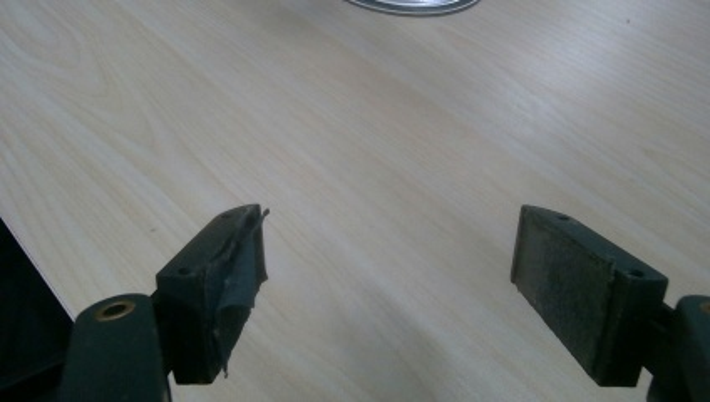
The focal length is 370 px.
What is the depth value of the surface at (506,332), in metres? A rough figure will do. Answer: About 0.14 metres.
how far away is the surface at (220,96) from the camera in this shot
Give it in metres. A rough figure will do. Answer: About 0.19 metres.
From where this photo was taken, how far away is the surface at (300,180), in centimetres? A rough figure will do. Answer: About 17 centimetres.
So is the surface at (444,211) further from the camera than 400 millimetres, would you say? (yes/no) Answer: No.
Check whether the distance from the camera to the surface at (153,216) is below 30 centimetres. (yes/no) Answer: Yes.
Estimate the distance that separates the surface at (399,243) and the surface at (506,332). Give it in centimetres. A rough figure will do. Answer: About 5 centimetres.
